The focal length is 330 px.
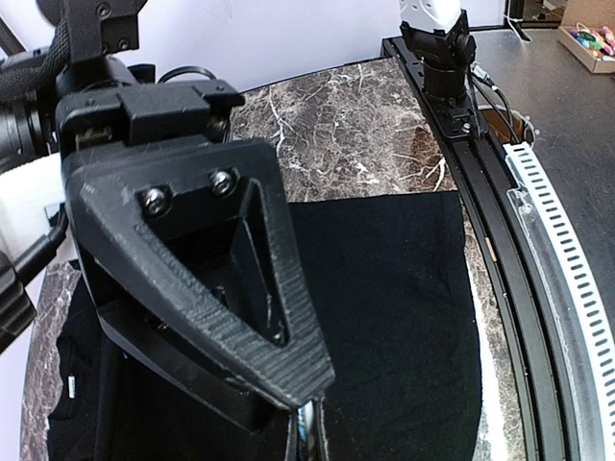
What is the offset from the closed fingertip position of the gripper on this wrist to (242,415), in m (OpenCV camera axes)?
(-0.022, 0.010, 0.009)

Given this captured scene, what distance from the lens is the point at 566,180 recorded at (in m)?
0.32

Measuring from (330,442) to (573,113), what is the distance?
21.88 inches

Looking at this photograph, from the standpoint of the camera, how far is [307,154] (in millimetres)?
452

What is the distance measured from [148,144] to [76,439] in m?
0.44

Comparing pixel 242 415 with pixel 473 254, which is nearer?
pixel 242 415

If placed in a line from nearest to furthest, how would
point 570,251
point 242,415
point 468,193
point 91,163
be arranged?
1. point 91,163
2. point 242,415
3. point 570,251
4. point 468,193

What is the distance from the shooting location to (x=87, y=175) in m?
0.07

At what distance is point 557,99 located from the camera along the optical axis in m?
0.38

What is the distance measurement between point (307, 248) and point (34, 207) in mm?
305

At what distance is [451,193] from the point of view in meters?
0.36

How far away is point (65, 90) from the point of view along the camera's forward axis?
4.50 inches

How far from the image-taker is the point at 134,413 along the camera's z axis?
31.2 centimetres

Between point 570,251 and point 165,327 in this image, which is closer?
point 165,327

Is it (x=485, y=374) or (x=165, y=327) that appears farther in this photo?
(x=485, y=374)

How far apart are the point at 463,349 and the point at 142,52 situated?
0.72m

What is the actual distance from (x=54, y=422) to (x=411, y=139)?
63.8 centimetres

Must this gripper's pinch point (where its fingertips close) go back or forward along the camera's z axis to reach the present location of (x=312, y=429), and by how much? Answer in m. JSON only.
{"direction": "back", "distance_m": 0.018}

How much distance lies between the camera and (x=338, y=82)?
0.52 m

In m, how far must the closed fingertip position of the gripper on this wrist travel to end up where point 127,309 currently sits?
0.08

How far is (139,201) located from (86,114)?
0.03 m

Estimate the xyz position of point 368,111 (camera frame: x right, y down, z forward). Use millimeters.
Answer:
(103, -180, 465)

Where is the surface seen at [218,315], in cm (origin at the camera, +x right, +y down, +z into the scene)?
(-1.8, 1.9, 7.1)

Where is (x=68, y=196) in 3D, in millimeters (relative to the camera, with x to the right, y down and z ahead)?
(-60, -9, 70)

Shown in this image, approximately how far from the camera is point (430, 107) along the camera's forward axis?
1.395ft

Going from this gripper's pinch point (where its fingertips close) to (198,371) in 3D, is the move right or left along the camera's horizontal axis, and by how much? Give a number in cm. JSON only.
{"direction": "left", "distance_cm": 3.9}

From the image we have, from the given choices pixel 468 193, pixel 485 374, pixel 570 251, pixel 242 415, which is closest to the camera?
pixel 242 415
